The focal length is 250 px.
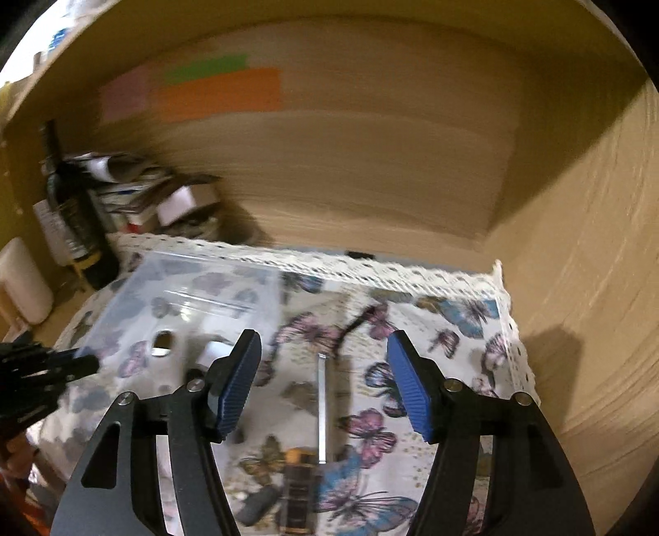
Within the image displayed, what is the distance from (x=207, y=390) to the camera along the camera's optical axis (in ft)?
0.23

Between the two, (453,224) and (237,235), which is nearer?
(453,224)

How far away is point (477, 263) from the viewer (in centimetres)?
35.8

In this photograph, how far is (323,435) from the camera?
180 mm

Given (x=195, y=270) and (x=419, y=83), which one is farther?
(x=195, y=270)

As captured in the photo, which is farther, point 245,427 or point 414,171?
point 414,171

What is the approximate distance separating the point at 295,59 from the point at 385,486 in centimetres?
45.5

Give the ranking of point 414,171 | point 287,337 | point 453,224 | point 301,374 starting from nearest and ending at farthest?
point 301,374 → point 287,337 → point 414,171 → point 453,224

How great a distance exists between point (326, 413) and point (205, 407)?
0.16 m

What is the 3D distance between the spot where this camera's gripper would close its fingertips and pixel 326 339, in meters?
0.14

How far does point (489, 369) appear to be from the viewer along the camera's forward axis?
226 mm

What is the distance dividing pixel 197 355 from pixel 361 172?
0.979 ft

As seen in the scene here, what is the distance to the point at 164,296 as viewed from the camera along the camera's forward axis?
29.3 centimetres

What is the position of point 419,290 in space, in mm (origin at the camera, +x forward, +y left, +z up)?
(309, -124, -22)

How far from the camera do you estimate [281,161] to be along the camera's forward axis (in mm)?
333

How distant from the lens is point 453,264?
1.260 ft

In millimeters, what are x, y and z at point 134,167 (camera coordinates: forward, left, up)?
(315, 320, 179)

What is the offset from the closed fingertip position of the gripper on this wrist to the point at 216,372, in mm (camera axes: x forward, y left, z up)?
(-49, 39, 1)

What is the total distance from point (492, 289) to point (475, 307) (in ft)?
0.12

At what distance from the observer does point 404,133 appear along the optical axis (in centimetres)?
27.7

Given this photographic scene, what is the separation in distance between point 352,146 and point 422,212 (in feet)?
0.45

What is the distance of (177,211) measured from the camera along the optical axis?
1.044 feet

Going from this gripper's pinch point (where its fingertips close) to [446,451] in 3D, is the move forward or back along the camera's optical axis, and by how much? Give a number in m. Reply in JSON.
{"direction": "back", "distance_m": 0.083}

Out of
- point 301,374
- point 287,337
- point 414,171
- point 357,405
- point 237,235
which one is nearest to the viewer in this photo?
point 357,405

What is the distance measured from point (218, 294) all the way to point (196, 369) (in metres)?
0.12

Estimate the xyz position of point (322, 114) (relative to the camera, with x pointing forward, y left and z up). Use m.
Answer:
(0.281, 0.001, 0.203)

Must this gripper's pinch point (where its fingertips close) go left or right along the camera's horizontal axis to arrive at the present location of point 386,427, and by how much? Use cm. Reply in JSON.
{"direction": "right", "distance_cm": 5.6}
